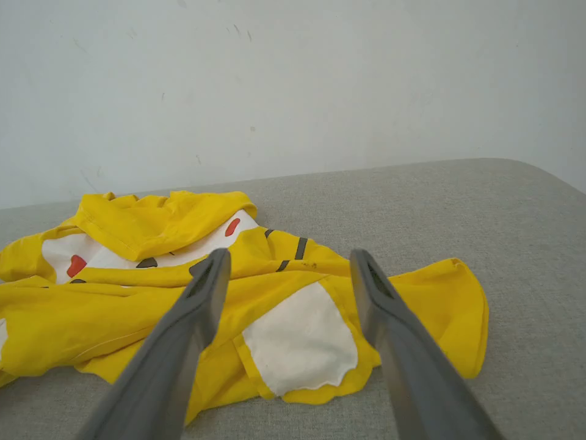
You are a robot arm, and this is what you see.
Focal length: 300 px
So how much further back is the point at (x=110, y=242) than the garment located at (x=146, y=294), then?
Approximately 7.7 centimetres

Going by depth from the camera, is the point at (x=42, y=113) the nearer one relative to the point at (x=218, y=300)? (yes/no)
No

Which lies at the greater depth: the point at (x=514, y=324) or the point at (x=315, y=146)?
The point at (x=315, y=146)

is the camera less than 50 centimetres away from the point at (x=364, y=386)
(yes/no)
Yes

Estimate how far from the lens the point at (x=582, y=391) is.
Approximately 16.4 centimetres

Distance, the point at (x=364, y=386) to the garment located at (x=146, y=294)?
Approximately 15.3 centimetres

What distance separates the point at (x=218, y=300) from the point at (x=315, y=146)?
Approximately 52.7 centimetres

